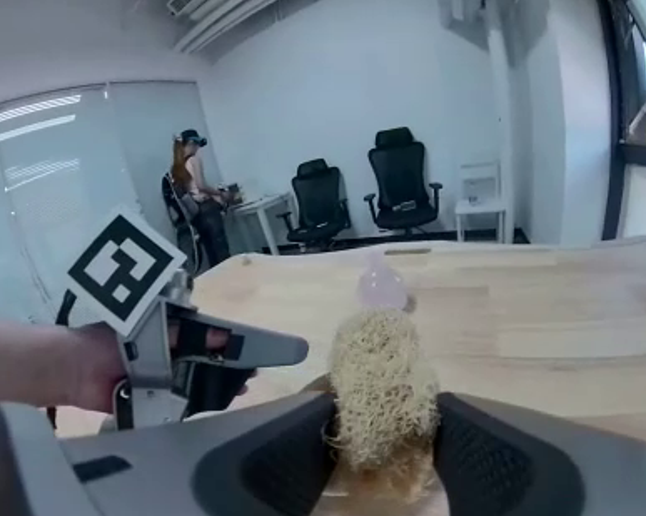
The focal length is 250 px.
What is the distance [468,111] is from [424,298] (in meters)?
2.22

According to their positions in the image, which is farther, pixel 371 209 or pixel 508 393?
pixel 371 209

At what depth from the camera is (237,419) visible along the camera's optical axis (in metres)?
0.07

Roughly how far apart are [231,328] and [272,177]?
300.3 cm

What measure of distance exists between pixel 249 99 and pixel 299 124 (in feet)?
2.50

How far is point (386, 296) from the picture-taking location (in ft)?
1.17

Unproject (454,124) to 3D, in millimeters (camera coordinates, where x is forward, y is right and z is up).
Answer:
(1874, 1106, 1218)

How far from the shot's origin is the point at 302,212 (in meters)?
2.68

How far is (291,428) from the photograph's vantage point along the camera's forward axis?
70mm

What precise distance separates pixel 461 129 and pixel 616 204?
1463mm

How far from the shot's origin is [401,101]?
201.9cm

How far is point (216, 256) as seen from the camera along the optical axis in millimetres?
2639

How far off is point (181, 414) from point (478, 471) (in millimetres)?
191

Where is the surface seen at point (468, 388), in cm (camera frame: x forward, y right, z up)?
(20.3, 14.0, -13.3)

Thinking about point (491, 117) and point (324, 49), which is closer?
point (491, 117)

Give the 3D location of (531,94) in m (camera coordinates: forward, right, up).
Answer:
(1.170, 1.349, 1.183)

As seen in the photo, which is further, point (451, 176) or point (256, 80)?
point (256, 80)

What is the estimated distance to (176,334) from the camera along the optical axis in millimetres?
169

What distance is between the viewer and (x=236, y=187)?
2.82m

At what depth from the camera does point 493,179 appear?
182.3 cm

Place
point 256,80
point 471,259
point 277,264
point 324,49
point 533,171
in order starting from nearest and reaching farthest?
point 471,259
point 277,264
point 533,171
point 324,49
point 256,80

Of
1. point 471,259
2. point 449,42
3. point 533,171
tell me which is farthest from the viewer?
point 449,42

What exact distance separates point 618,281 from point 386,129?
2.34m
